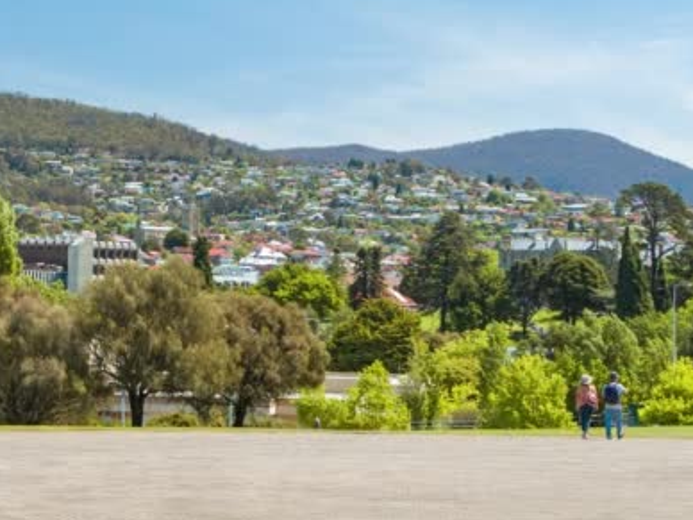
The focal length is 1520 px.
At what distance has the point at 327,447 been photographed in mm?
30330

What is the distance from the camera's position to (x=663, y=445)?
30.3 metres

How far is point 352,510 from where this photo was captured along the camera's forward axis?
1851cm

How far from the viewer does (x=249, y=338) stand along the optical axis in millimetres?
57097

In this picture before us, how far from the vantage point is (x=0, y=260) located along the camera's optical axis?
54620 mm

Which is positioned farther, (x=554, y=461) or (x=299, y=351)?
(x=299, y=351)

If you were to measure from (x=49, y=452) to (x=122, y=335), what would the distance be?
19.4m

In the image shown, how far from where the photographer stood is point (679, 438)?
33.0 metres

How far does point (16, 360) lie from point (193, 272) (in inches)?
267

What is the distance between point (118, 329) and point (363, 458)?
21843mm

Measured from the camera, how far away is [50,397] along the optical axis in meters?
46.6

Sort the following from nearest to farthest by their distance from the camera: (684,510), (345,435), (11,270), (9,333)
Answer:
1. (684,510)
2. (345,435)
3. (9,333)
4. (11,270)

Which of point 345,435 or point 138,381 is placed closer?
point 345,435

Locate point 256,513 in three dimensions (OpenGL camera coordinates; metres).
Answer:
(-1.06, -2.99, -17.91)

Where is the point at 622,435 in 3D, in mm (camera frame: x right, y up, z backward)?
(6119, -3885, -34029)

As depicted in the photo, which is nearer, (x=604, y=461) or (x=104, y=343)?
(x=604, y=461)

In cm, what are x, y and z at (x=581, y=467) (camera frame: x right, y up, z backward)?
(379, -334, -2473)

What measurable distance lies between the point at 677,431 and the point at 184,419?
21.2 m

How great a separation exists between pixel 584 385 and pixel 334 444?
6042mm

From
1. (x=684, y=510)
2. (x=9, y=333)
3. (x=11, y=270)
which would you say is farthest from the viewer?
(x=11, y=270)

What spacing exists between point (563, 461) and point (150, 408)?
37895 millimetres

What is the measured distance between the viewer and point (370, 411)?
222ft

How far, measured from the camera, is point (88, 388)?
155 feet
